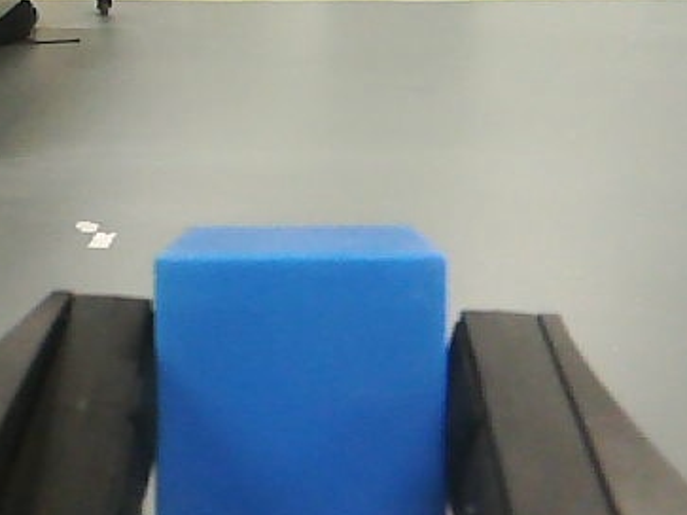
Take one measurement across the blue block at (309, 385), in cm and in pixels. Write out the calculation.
Real span ≈ 3.2 cm
Opposite edges: (159, 385), (445, 385)
Apparent span = 445 − 159 = 286 px
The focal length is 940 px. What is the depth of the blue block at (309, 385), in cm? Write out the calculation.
Depth = focal length × real span / apparent span = 940 × 3.2 / 286 = 10.5 cm
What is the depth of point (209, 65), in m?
3.213
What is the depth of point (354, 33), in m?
3.448
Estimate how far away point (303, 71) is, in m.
3.111
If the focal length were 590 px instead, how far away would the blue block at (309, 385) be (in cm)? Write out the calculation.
Depth = focal length × real span / apparent span = 590 × 3.2 / 286 = 6.6 cm
